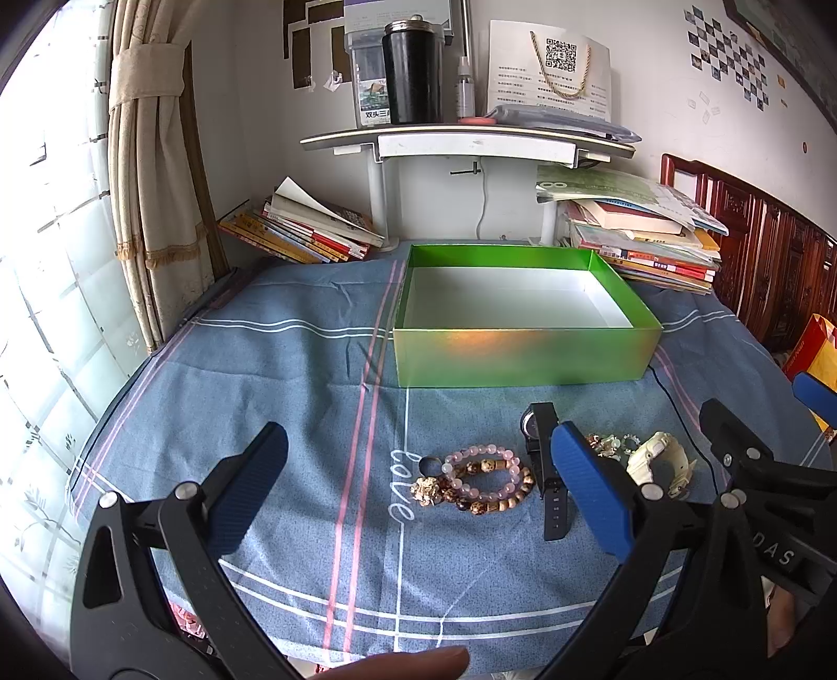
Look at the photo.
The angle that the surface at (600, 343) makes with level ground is 89°.
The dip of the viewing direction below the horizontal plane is 38°.
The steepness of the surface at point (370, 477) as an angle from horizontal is 0°.
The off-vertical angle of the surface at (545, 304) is 88°.
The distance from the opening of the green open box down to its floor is 2.7 inches.
